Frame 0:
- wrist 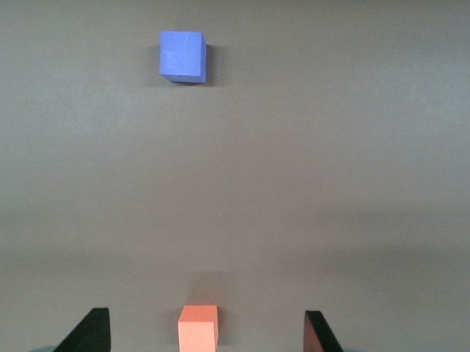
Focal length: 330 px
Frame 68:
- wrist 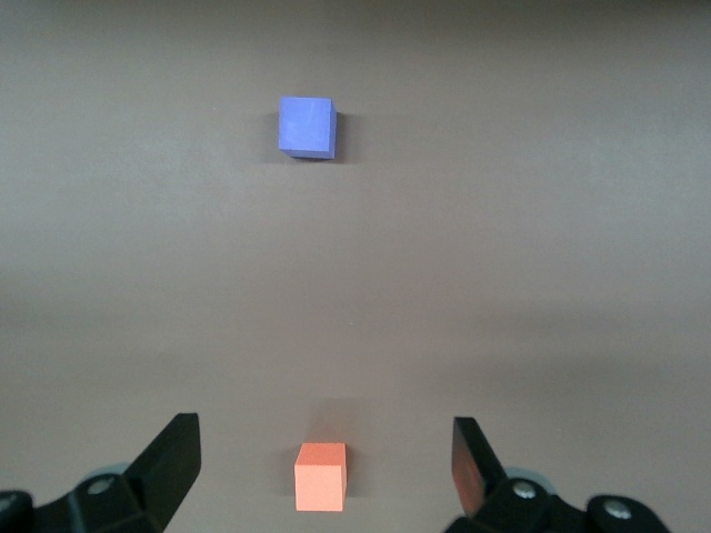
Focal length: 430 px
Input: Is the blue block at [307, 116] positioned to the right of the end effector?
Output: no
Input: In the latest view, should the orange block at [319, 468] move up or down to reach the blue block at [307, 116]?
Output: up
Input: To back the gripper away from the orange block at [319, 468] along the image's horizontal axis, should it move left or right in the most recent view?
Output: right
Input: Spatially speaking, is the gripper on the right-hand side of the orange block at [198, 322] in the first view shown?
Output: yes
